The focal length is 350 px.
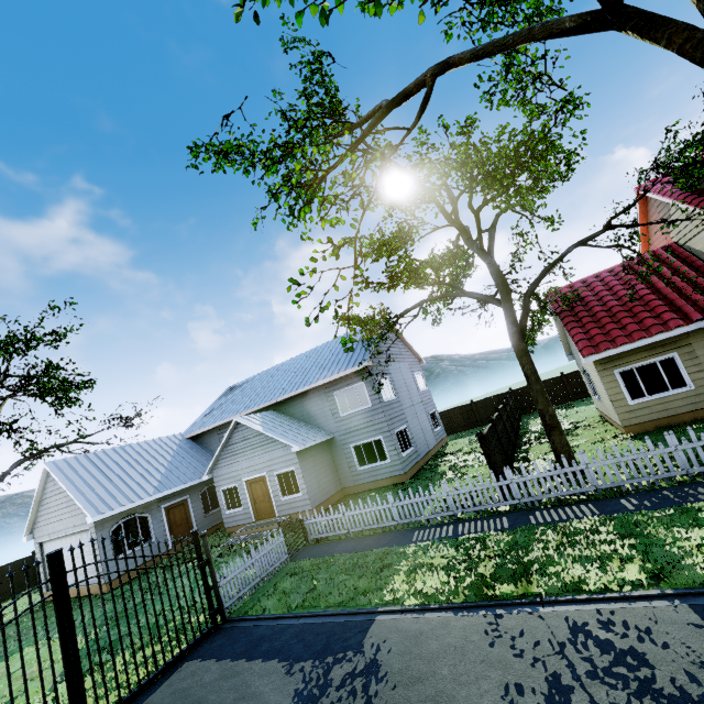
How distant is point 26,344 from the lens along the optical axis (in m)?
17.7

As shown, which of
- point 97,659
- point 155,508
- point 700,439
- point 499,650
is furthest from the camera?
point 155,508

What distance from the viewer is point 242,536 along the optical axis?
1728 cm

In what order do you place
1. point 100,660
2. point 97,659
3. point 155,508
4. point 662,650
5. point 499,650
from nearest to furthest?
1. point 662,650
2. point 499,650
3. point 100,660
4. point 97,659
5. point 155,508

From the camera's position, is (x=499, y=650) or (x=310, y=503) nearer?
(x=499, y=650)

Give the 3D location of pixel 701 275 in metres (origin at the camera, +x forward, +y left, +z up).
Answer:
(13.40, -13.29, 2.91)

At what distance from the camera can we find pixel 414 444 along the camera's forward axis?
20.4 metres

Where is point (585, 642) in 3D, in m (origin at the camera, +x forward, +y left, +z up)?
(5.17, -3.43, -4.27)

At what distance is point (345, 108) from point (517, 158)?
692 centimetres

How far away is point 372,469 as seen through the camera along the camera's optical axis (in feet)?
61.1

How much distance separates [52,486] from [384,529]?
1740 cm

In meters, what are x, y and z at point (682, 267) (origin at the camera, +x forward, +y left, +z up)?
(13.94, -13.09, 3.33)

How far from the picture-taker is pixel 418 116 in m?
9.98

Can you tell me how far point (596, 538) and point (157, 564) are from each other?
19.1 metres

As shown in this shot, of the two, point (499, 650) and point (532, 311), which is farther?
point (532, 311)

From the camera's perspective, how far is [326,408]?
1997 centimetres

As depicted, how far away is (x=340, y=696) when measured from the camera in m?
5.69

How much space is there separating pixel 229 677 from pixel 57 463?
653 inches

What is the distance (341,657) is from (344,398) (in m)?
13.2

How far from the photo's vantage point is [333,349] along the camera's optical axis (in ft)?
76.6

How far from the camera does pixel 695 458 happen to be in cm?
955

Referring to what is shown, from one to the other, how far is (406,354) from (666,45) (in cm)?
1990

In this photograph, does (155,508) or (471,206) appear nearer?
(471,206)
